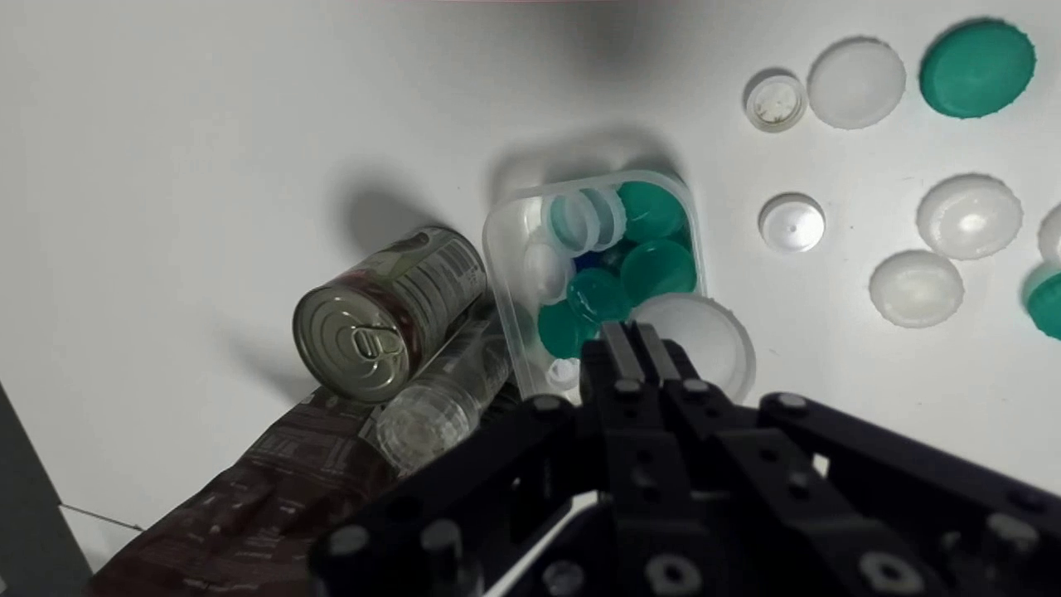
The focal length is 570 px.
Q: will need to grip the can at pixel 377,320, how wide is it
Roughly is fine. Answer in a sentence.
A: I'd put it at 7 cm.
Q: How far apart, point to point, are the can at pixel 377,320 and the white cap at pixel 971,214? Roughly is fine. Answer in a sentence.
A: I get 30 cm.
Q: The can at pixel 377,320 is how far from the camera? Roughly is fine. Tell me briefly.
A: Around 30 cm.
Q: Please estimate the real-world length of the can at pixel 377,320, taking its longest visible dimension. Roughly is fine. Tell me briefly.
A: About 13 cm.
